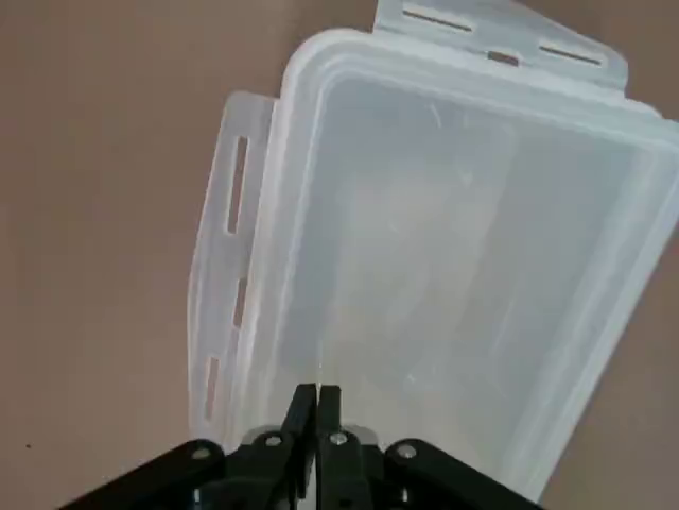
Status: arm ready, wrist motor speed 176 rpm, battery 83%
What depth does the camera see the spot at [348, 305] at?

11.4 inches

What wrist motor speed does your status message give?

The wrist motor speed is 176 rpm.

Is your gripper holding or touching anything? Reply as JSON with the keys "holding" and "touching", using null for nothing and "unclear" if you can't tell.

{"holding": null, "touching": "unclear"}

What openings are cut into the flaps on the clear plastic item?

Narrow rectangular slots

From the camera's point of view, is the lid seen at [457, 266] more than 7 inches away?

yes

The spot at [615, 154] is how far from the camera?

9.9 inches

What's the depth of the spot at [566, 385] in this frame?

12.3 inches

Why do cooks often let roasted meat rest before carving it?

Resting helps the meat keep more of its juices when it is cut.

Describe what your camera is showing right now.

A translucent plastic container lid with slotted flaps along its edges lies on a plain brown surface, with black gripper fingers at the bottom of the view.

